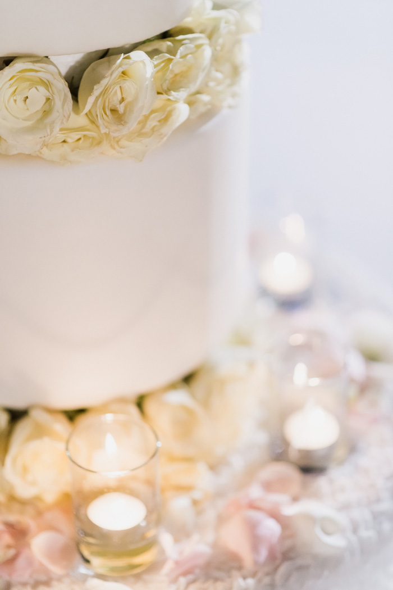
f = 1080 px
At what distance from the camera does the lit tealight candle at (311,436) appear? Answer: 73.9 cm.
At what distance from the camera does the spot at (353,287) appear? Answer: 89.2 cm.
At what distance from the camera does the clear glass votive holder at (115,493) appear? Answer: 67.5 cm.
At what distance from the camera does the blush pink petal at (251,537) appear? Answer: 67.3 cm.
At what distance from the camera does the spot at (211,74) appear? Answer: 65.4 cm.
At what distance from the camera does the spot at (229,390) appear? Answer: 74.0 cm.
